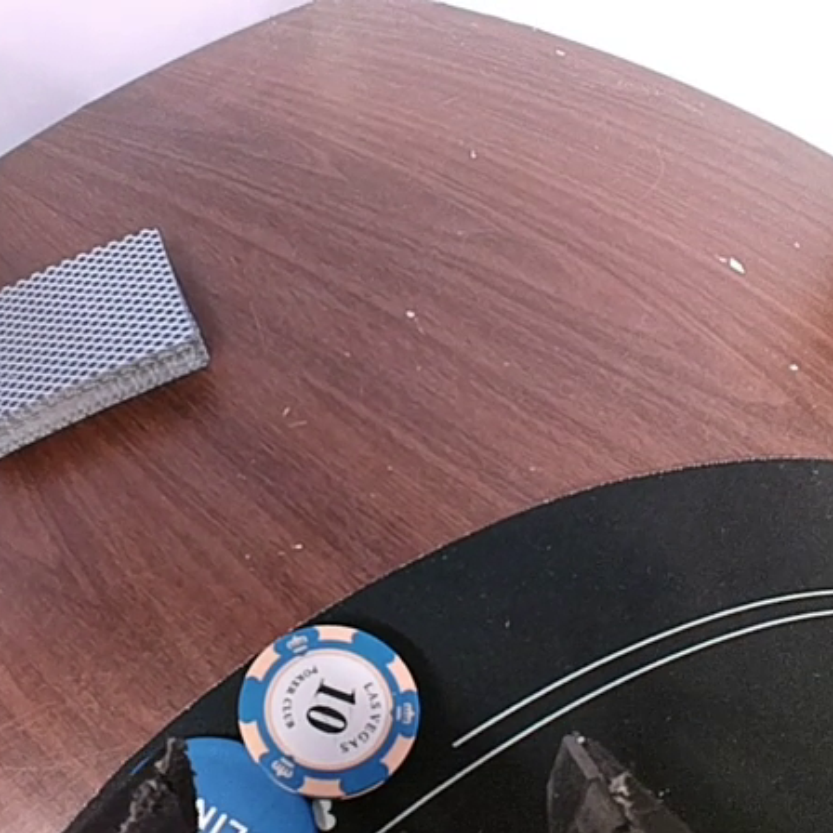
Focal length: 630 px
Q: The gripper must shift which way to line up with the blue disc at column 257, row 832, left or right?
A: Left.
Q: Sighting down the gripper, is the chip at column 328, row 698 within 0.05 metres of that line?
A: Yes.
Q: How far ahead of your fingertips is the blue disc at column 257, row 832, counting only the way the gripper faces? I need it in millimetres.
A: 13 millimetres.
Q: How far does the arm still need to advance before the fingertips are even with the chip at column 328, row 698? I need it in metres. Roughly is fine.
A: 0.04 metres.
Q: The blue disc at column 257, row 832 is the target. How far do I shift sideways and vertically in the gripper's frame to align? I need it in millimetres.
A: Left by 26 millimetres, down by 41 millimetres.
